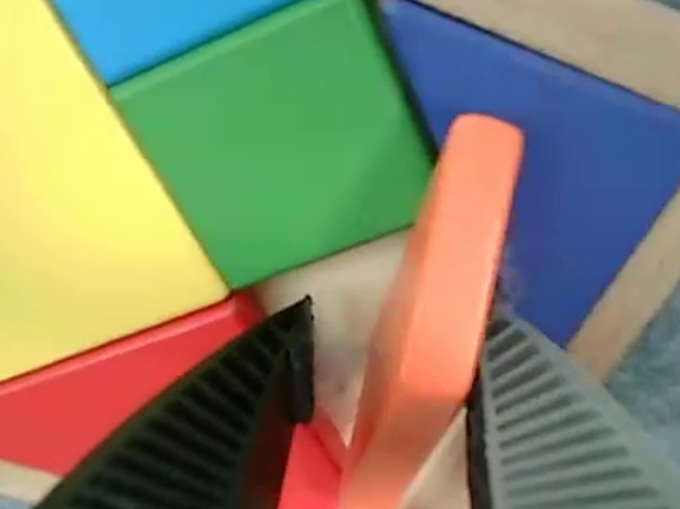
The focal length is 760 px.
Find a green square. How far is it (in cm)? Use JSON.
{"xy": [279, 137], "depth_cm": 10.1}
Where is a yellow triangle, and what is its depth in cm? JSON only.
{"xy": [43, 246], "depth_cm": 11.3}
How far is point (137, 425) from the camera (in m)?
0.096
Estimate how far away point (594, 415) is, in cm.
9.5
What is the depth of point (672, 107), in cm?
9.7
